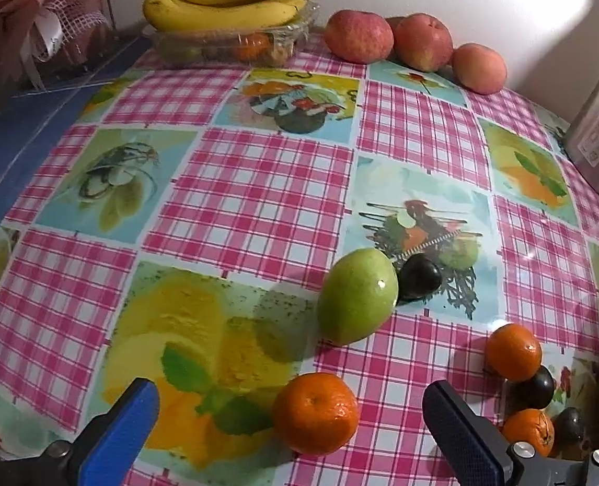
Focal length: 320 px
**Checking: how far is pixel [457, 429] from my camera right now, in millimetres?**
77 millimetres from the camera.

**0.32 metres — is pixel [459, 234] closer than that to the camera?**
Yep

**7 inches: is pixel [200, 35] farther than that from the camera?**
Yep

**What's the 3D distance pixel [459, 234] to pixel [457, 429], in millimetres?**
I get 165 millimetres.

